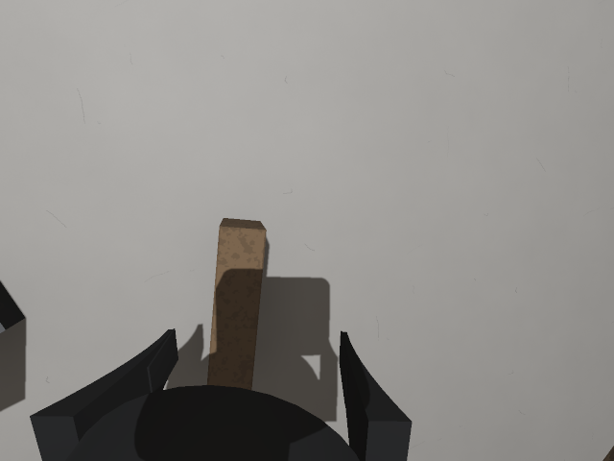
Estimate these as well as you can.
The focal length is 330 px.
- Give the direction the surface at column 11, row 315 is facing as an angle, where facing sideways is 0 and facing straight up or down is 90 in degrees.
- 0°
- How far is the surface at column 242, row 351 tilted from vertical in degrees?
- 90°
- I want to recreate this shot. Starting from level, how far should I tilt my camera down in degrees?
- 76°
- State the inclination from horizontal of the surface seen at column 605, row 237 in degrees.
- 0°
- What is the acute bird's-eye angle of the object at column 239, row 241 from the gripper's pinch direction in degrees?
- 85°
